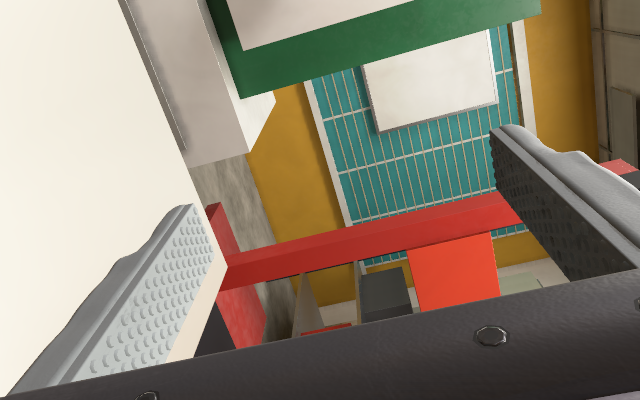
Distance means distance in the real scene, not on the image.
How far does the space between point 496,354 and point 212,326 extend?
116.0cm

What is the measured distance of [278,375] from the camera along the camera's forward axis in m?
0.070

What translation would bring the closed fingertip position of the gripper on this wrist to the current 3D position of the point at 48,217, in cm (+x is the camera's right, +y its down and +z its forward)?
(-14.9, 1.0, 6.9)

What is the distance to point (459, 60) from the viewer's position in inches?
174.39

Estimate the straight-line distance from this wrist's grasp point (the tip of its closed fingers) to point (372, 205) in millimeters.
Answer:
4934

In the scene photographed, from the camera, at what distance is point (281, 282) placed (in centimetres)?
512.3

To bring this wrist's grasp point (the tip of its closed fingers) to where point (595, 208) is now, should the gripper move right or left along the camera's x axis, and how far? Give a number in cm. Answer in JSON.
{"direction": "right", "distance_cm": 5.1}

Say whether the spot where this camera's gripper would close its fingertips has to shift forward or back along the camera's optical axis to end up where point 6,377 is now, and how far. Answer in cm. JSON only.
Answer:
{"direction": "forward", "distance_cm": 2.0}

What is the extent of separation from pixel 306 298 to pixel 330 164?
1.351 m

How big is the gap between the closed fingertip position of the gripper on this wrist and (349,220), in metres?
4.937

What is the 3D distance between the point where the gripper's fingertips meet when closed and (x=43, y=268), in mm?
159

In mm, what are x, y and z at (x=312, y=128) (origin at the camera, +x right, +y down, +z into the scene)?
(-73, -696, 4800)

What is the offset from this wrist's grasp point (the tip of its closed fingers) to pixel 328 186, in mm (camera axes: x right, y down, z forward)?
(78, -137, 4854)

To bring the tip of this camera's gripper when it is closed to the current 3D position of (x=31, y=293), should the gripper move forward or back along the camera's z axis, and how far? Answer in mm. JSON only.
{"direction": "forward", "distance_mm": 45}

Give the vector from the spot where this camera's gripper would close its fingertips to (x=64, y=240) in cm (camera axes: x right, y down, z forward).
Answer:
(-14.4, 2.3, 7.6)

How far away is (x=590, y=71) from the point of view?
4.505 m

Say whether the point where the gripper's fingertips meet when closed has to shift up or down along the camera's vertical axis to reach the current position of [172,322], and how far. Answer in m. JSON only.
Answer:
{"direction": "down", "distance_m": 0.039}

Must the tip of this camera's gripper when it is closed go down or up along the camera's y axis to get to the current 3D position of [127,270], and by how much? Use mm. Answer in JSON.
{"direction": "down", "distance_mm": 22}

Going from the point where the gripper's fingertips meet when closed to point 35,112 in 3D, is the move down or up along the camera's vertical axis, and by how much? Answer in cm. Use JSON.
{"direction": "up", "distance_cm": 4.5}

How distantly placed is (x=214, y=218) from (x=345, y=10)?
38.58 inches
